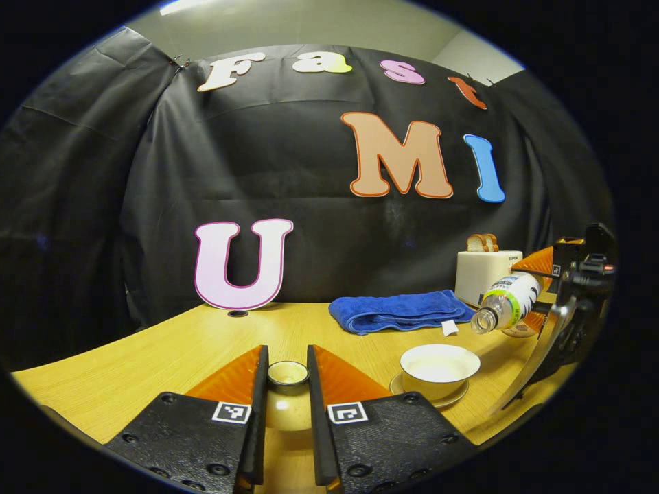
**I'm trying to tell which is farther from the camera, the folded blue towel at column 399, row 310 or the spot at column 416, row 152.
Options: the spot at column 416, row 152 | the folded blue towel at column 399, row 310**
the spot at column 416, row 152

**does the spot at column 302, row 137 sit further than 1000 mm away from the lens
Options: Yes | No**
No

**What's the distance to the spot at column 309, row 175 from the camera position?
Options: 357 mm | 624 mm**
624 mm

**From the camera, how far is the spot at column 424, row 300?
Options: 525 mm | 272 mm**
525 mm

